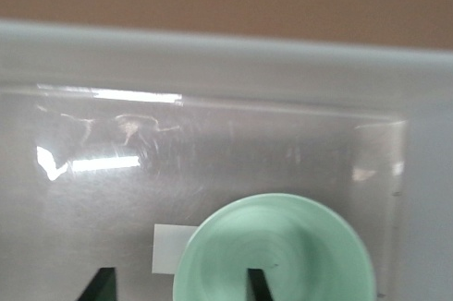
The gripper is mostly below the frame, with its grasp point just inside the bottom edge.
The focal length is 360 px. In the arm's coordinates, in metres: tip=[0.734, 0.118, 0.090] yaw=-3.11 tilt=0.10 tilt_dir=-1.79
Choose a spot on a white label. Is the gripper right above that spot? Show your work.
White label: pixel (172, 247)
Going straight down, the gripper lands at: (183, 267)
Error right in the image ≈ -0.009 m
Error up in the image ≈ 0.004 m
Image right, in the arm's axes = (cos(yaw), sin(yaw)) = (cos(-3.11), sin(-3.11)) = (-1.000, -0.032)
Image up, in the arm's axes = (-sin(yaw), cos(yaw)) = (0.032, -1.000)
Move = error right × image right + error up × image up = -0.009 × (-1.000, -0.032) + 0.004 × (0.032, -1.000) = (0.009, -0.004) m
Target = tip + move = (0.734, 0.118) + (0.009, -0.004) = (0.743, 0.114) m
Length of the move = √(0.009² + (-0.004)²) = 0.010 m
Lined up (within 0.02 m)? 0.010 < 0.02, so yes
